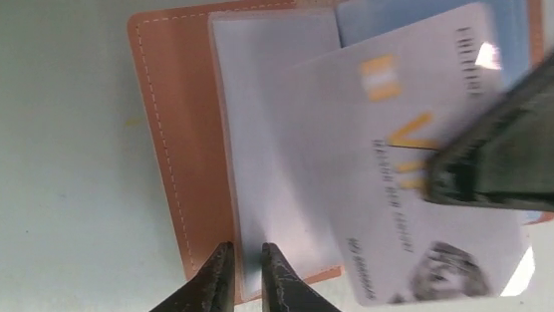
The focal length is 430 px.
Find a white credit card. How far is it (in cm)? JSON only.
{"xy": [388, 96], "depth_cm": 12.4}
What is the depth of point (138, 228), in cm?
16.1
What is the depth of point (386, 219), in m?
0.13
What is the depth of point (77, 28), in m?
0.15
